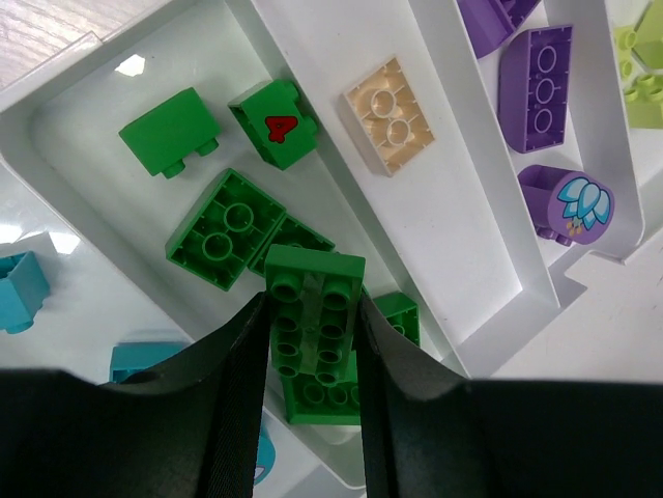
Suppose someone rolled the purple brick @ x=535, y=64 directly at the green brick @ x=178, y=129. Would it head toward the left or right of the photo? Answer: left
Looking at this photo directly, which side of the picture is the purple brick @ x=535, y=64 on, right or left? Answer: right
